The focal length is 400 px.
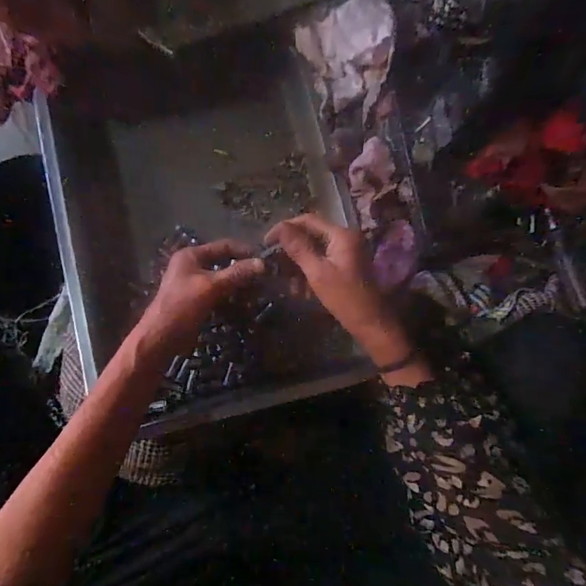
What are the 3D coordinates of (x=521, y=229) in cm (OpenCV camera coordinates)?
(22.7, -6.3, 41.0)

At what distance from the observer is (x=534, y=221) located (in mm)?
405

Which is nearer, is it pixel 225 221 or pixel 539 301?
pixel 539 301

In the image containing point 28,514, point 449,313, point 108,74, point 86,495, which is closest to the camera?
point 28,514

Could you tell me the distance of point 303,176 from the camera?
1.498ft

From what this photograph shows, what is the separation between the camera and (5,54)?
0.41 m

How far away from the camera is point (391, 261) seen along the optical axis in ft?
1.29

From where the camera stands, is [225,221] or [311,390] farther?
[225,221]

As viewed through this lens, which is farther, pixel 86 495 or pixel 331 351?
pixel 331 351

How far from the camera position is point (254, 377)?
39.7cm

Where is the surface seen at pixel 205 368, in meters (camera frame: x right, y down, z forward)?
(-0.088, 0.076, 0.395)

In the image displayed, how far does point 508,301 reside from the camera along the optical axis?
0.39 meters

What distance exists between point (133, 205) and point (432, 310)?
0.33 metres

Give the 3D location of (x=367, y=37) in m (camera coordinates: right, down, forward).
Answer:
(0.069, -0.234, 0.387)

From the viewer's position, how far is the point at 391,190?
40.7cm

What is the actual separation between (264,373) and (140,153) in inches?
10.72

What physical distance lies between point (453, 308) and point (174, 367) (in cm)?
27.3

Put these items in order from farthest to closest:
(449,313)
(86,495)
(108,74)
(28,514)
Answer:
(108,74)
(449,313)
(86,495)
(28,514)

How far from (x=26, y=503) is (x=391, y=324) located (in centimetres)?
30.1

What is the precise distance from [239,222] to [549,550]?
397mm

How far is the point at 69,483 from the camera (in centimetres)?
26.9

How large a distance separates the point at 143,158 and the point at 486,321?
390 millimetres

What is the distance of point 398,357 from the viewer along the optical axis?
329 mm
